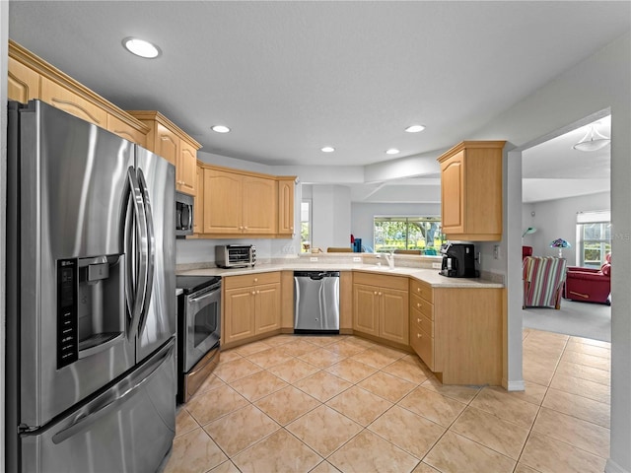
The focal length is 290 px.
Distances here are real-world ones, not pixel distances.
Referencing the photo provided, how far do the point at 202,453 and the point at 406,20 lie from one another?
2639 mm

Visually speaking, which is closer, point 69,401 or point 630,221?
point 69,401

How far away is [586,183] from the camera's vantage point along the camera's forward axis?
657 centimetres

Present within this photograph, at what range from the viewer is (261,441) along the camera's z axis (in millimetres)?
1812

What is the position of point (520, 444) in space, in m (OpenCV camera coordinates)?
(1.26, 1.28, 1.79)

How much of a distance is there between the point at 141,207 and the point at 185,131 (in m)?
1.99

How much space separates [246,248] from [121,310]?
2481mm

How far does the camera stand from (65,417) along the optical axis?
104 centimetres

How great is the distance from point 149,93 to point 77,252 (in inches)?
66.1

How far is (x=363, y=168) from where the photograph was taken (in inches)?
179

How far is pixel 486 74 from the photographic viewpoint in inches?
76.9

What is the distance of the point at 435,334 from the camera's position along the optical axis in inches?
102

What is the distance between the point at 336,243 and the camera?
269 inches

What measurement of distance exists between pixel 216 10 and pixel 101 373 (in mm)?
1722

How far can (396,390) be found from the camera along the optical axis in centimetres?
242

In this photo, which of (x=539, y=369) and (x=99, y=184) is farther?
(x=539, y=369)

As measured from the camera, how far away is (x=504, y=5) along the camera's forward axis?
4.48 feet

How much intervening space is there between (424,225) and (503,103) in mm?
7075

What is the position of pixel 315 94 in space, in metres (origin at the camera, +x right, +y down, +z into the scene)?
(0.00, -1.10, 2.24)

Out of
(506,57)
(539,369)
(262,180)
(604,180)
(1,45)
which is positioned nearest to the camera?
(1,45)

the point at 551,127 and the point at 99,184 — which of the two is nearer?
the point at 99,184

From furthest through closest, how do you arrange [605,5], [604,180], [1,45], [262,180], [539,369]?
[604,180], [262,180], [539,369], [605,5], [1,45]

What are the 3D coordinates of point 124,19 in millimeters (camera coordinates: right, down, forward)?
(-961, -1095, 1463)
